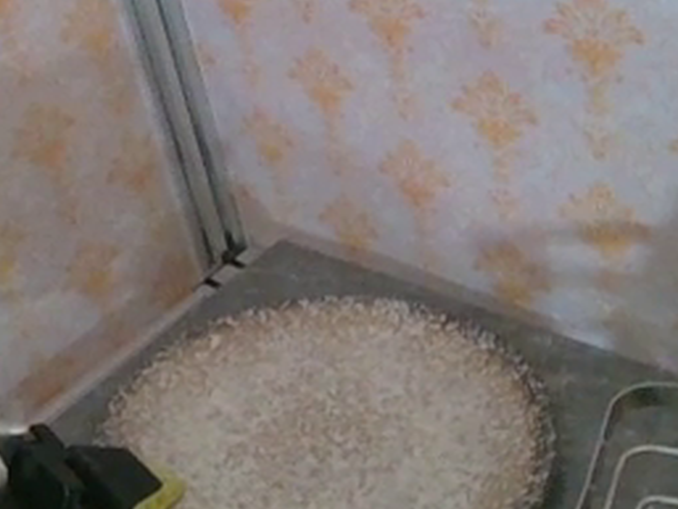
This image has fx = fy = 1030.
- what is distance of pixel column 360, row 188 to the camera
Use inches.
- 30.1 in
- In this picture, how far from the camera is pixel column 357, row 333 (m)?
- 0.707 m
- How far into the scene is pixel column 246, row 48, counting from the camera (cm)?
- 75.8 cm
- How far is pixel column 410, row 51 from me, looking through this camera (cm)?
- 65.7 cm
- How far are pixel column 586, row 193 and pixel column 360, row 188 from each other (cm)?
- 18.9 cm
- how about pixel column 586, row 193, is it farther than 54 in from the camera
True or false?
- False
